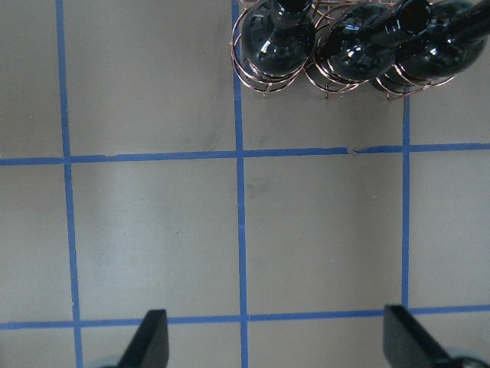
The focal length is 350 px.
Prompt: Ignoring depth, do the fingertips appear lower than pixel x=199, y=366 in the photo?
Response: No.

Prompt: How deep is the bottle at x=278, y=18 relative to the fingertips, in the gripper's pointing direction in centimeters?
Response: About 11.4 centimetres along the axis.

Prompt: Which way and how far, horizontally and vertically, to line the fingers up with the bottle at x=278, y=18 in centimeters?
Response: 1.1 centimetres to the right and 17.0 centimetres up, roughly.

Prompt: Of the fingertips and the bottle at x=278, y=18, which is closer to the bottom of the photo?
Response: The fingertips are nearer the bottom of the photo than the bottle at x=278, y=18.

